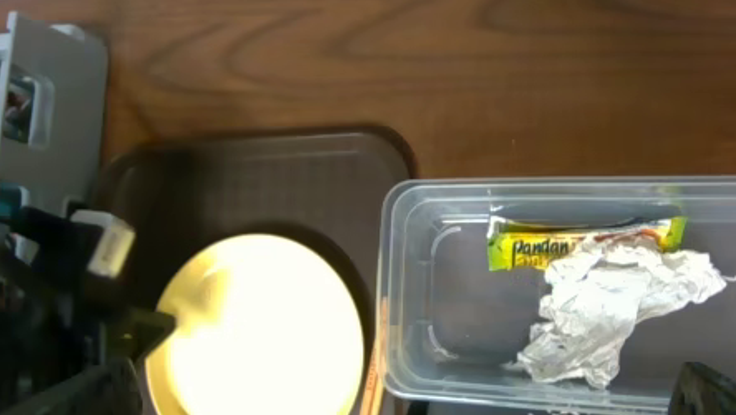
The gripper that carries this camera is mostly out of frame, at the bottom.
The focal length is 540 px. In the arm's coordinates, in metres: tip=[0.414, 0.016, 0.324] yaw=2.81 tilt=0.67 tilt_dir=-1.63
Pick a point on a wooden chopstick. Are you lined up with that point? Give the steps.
Wooden chopstick: at (367, 412)
Spot straight below the gripper: (489, 347)
Gap right in the picture ≈ -0.095 m
Gap up in the picture ≈ -0.051 m
Picture right, in the arm's axes = (cos(yaw), sin(yaw)) = (cos(2.81), sin(2.81)) = (-0.946, 0.326)
Picture up, in the arm's axes = (-sin(yaw), cos(yaw)) = (-0.326, -0.946)
Move = gap right · picture right + gap up · picture up = -0.095 · (-0.946, 0.326) + (-0.051) · (-0.326, -0.946) = (0.106, 0.017) m
New position = tip + move = (0.414, 0.016) + (0.106, 0.017) = (0.520, 0.033) m
Length of the move = √(0.106² + 0.017²) = 0.107 m
Lined up (within 0.02 m)? 0.107 ≥ 0.02, so no
